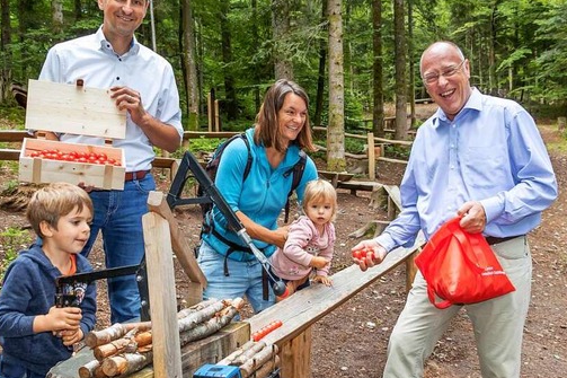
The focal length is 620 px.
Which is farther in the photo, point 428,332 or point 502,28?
point 502,28

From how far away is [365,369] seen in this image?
208 inches

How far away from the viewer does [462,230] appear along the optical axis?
321 centimetres

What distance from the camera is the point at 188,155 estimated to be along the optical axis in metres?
2.57

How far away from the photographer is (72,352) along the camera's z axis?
3036mm

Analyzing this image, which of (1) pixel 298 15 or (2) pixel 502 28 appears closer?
(1) pixel 298 15

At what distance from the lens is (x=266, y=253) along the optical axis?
4150mm

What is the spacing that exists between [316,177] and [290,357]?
47.0 inches

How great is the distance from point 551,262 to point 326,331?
5.15 metres

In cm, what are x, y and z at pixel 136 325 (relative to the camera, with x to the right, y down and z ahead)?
(-58, 54, 243)

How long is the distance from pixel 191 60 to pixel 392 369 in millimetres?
17420

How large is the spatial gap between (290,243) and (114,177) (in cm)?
138

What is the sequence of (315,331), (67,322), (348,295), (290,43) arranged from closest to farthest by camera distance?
(67,322) → (348,295) → (315,331) → (290,43)

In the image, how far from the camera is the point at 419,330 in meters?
3.52

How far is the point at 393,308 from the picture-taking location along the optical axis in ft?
22.5

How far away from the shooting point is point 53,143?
2.88 m

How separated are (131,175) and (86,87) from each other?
0.68 m

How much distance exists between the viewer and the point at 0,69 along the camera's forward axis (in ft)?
76.4

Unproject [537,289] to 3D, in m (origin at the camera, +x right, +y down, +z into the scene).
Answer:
(3.33, 1.32, 8.07)

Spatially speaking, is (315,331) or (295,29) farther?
(295,29)

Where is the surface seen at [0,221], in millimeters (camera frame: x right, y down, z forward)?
(-3854, 446, 8353)

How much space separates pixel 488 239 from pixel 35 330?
236 centimetres

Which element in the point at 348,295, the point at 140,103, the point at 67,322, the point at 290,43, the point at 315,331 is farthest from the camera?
the point at 290,43
